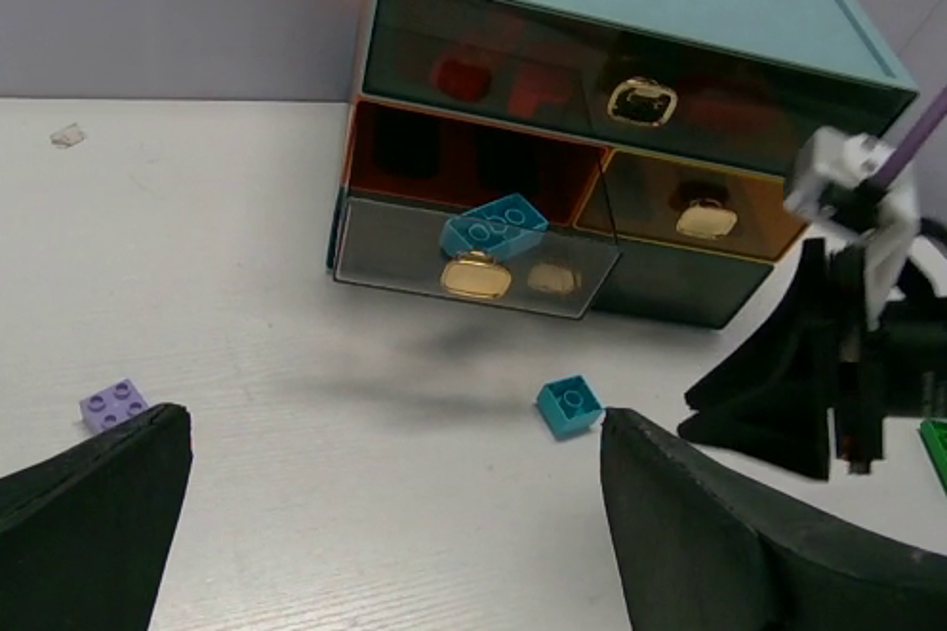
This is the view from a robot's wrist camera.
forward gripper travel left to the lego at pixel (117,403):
6.6 inches
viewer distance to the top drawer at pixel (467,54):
16.7 inches
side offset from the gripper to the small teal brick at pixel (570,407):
right 4.3 inches
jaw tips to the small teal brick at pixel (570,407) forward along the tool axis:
8.2 inches
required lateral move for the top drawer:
right
